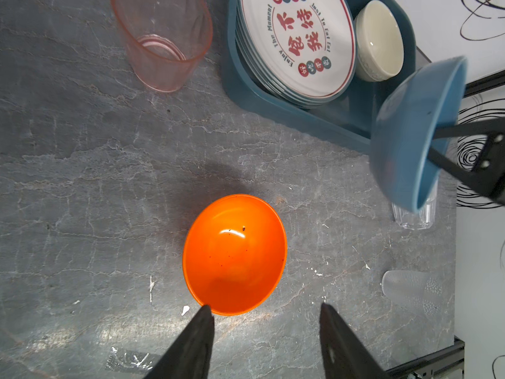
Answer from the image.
Assuming grippers parked at each side edge of the image and the closer one picks things up, will the right gripper pick up the frosted tumbler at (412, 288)?

yes

To close the sideways distance to the frosted tumbler, should the arm shift right or left as seen by the wrist camera?

right

